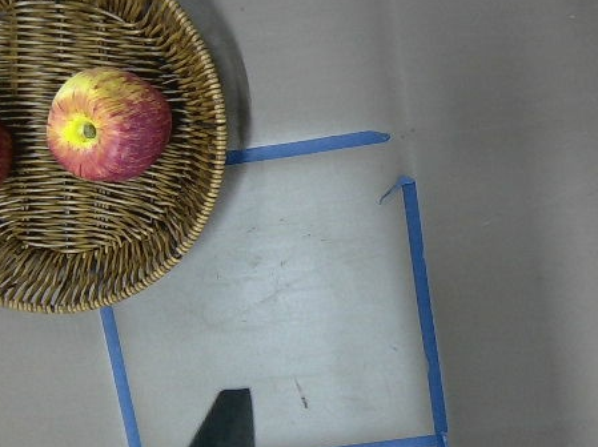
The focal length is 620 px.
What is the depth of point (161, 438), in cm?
46.6
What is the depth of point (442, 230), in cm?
44.3
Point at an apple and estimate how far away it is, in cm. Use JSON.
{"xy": [109, 117], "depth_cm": 38.0}
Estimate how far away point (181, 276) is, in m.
0.449
